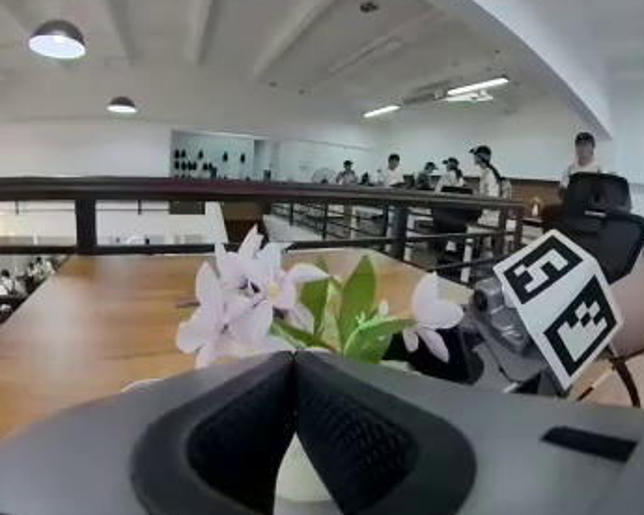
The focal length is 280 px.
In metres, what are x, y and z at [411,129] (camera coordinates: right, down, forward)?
(2.169, -2.955, 6.095)

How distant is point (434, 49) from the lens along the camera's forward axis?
3.872 meters

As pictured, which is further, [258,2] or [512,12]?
[258,2]

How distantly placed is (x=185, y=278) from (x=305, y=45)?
5.322 m

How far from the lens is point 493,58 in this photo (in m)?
3.815

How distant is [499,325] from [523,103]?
6.636 meters

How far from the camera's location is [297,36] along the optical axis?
389.0cm

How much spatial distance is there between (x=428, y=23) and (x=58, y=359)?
4930 mm

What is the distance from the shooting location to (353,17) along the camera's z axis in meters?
3.316

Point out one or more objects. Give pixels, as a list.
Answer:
- flower [301, 305]

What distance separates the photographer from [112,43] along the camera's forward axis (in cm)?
348.0

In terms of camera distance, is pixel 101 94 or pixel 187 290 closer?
pixel 187 290

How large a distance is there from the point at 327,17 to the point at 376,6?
5.465 ft

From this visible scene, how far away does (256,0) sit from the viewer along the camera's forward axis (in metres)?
3.107

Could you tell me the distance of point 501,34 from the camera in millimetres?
1455

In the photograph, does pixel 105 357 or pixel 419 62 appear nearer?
pixel 105 357

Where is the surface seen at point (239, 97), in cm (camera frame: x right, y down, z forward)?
(-182.4, -358.7, 551.9)

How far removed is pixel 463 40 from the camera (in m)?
3.443
